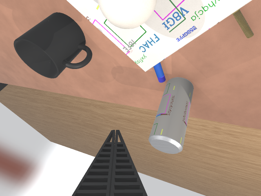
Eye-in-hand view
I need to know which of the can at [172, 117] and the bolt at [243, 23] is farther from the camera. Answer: I'd go with the can.
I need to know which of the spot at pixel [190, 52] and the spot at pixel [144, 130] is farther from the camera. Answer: I'd go with the spot at pixel [144, 130].
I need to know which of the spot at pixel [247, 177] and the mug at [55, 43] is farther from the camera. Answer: I'd go with the spot at pixel [247, 177].
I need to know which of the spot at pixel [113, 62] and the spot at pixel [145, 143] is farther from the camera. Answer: I'd go with the spot at pixel [145, 143].
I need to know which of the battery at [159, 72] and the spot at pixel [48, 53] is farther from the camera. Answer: I'd go with the battery at [159, 72].
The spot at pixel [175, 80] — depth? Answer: Somewhere near 0.294 m.
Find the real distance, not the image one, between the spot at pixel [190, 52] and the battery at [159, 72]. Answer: 0.064 m or so.
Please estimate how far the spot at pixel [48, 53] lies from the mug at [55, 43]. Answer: Looks like 0.021 m.
